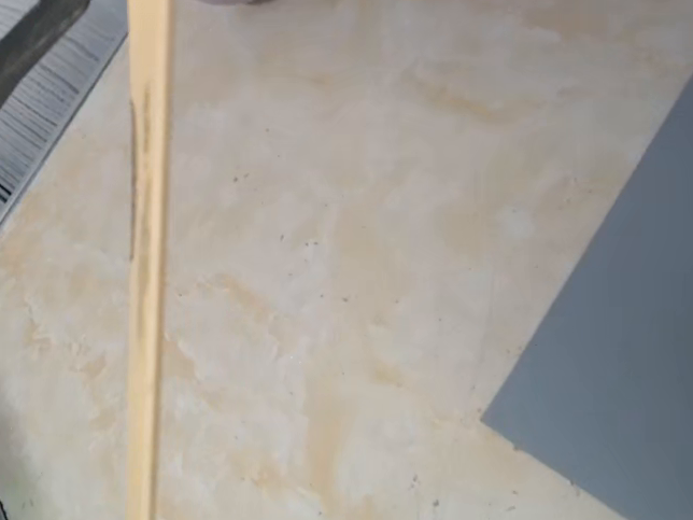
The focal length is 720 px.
[request] Let me know the depth of the spot at pixel (646, 110). Report lengths in inches. Tell me briefly.
[reply] That's 13.3 inches.
[request] How distant is the spot at pixel (11, 375) from the spot at pixel (532, 293)? Report lengths in inches. Tell me briefly.
[reply] ~13.6 inches
[request] Along the viewing direction, how far away is the spot at pixel (532, 293)? Report lengths in inches. Tell me briefly.
[reply] 13.0 inches, roughly.
